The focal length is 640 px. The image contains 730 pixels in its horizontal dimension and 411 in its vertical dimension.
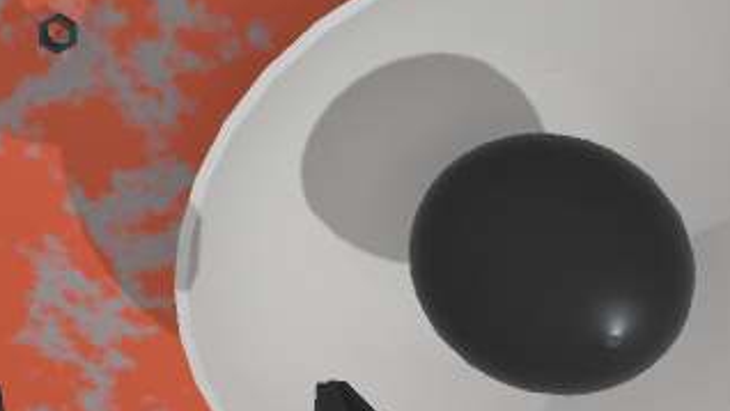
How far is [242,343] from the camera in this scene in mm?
187

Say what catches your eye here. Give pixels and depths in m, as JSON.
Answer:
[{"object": "nut", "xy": [49, 42], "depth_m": 0.163}, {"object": "bowl", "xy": [460, 81], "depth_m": 0.194}, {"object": "ball", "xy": [552, 265], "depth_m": 0.153}]

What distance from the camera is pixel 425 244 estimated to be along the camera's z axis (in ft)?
0.562

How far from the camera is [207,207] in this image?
15.4 centimetres

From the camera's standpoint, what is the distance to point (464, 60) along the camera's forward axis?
190mm

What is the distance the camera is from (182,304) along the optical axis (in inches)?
6.18

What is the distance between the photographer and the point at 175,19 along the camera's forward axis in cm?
17.2

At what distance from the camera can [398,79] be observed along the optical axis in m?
0.188

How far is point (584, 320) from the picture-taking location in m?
0.154
